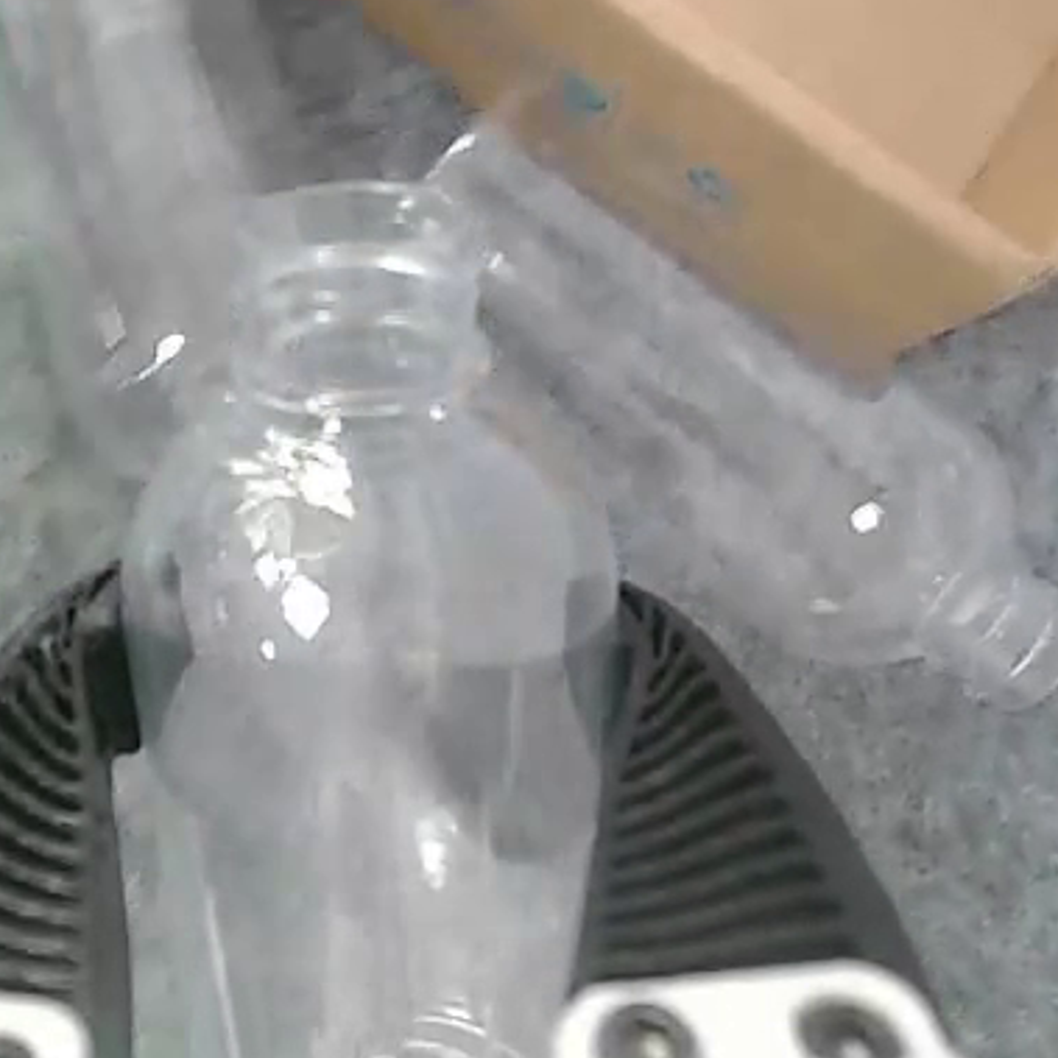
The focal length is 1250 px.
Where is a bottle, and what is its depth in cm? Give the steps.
Location: (422, 651)
Edge pixels: (127, 626), (609, 626)
Size in pixels = 609 - 127 = 482 px
Real size ≈ 4.6 cm
Distance = focal length · real size / size in pixels = 1250 · 4.6 / 482 = 11.9 cm
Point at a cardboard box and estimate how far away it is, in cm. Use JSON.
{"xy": [869, 18], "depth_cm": 22.1}
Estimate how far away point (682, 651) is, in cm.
11.4
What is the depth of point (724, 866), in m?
0.090
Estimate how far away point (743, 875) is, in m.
0.089
